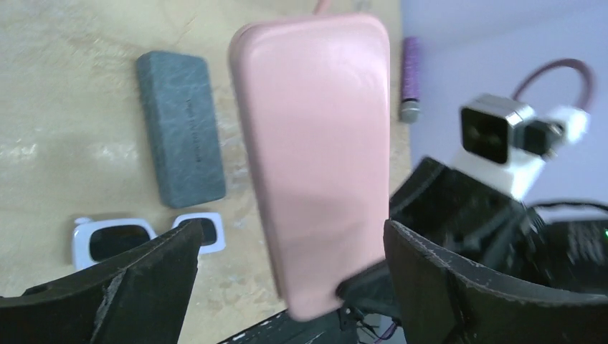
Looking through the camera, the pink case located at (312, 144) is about 0.133 m away.
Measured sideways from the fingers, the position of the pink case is 0.009 m right.
